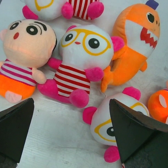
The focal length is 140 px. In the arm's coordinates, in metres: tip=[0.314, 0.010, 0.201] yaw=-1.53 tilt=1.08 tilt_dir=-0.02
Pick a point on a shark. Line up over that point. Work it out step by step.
Shark: pixel (136, 45)
Going straight down, the gripper lands at: (66, 106)
Error right in the picture ≈ 0.149 m
Error up in the picture ≈ 0.133 m
Picture right, in the arm's axes = (cos(yaw), sin(yaw)) = (cos(-1.53), sin(-1.53)) = (0.041, -0.999)
Picture up, in the arm's axes = (-sin(yaw), cos(yaw)) = (0.999, 0.041)
Move = error right · picture right + error up · picture up = 0.149 · (0.041, -0.999) + 0.133 · (0.999, 0.041) = (0.139, -0.143) m
Goal = tip + move = (0.314, 0.010) + (0.139, -0.143) = (0.453, -0.133) m
Distance to move = √(0.139² + (-0.143)²) = 0.199 m
Lined up before moving (within 0.02 m)? 0.199 ≥ 0.02, so no
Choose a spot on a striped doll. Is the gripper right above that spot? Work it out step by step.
Striped doll: pixel (21, 59)
Going straight down, the gripper lands at: (66, 106)
Error right in the picture ≈ -0.090 m
Error up in the picture ≈ 0.084 m
Picture right, in the arm's axes = (cos(yaw), sin(yaw)) = (cos(-1.53), sin(-1.53)) = (0.041, -0.999)
Picture up, in the arm's axes = (-sin(yaw), cos(yaw)) = (0.999, 0.041)
Move = error right · picture right + error up · picture up = -0.090 · (0.041, -0.999) + 0.084 · (0.999, 0.041) = (0.080, 0.093) m
Goal = tip + move = (0.314, 0.010) + (0.080, 0.093) = (0.394, 0.103) m
Distance to move = √(0.080² + 0.093²) = 0.123 m
Lined up (within 0.02 m)? 0.123 ≥ 0.02, so no
